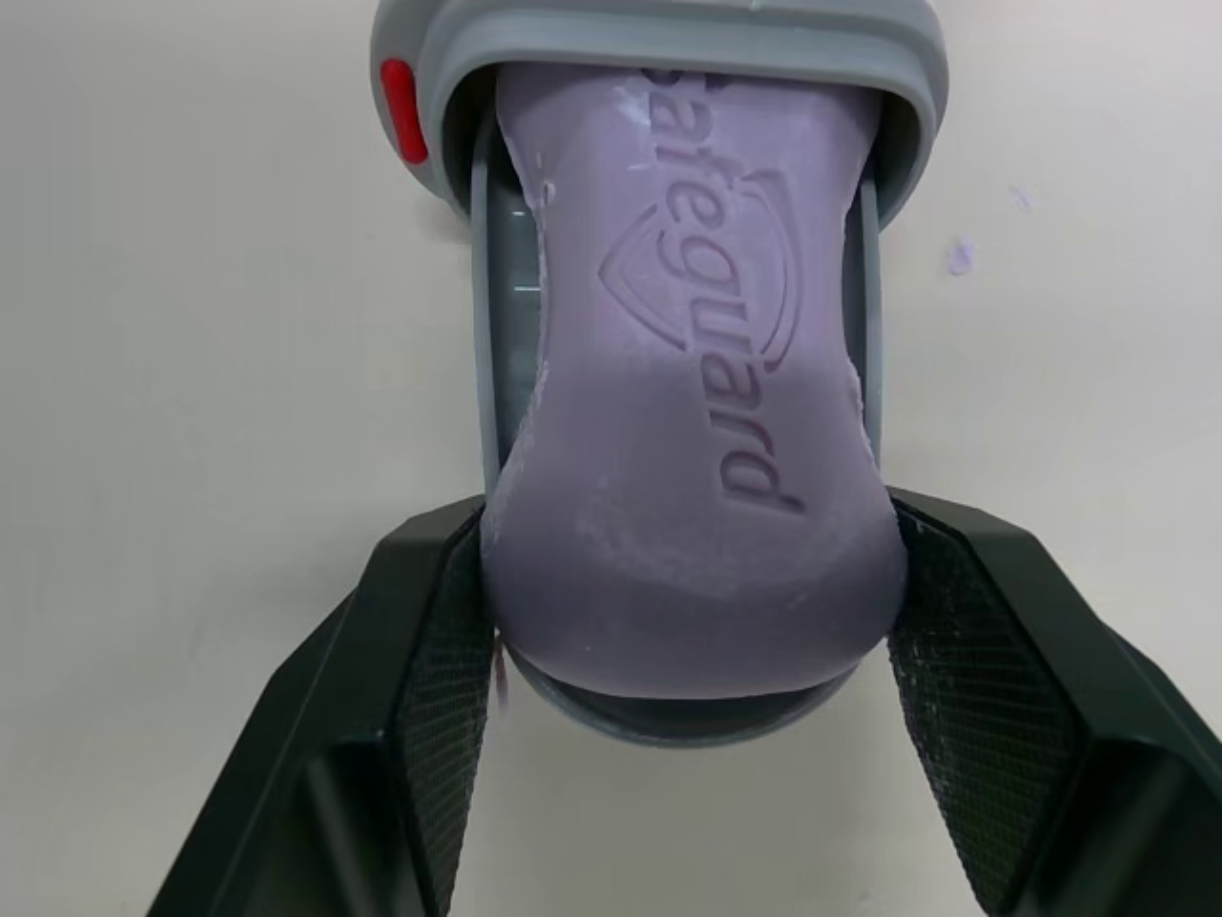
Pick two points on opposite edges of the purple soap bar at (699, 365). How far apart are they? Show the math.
Physical size ≈ 6.8 cm
Edge pixels: (687, 697), (711, 76)
Size in the image = √((711 − 687)² + (697 − 76)²) = 621 px
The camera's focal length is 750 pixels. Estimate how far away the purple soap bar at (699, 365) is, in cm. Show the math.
Depth = focal length × physical size ÷ size in the image = 750 × 6.8 ÷ 621 = 8.2 cm
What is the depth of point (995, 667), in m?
0.067
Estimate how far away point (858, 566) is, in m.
0.079
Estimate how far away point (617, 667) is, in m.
0.078
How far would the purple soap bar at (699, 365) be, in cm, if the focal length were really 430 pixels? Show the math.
Depth = focal length × physical size ÷ size in the image = 430 × 6.8 ÷ 621 = 4.7 cm
